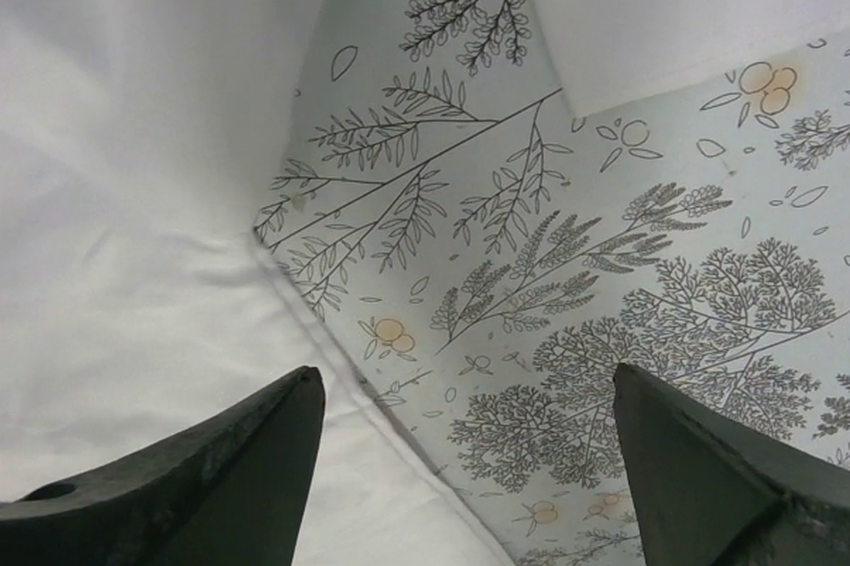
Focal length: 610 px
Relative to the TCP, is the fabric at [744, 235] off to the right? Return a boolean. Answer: True
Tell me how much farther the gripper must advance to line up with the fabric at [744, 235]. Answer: 0.065 meters.
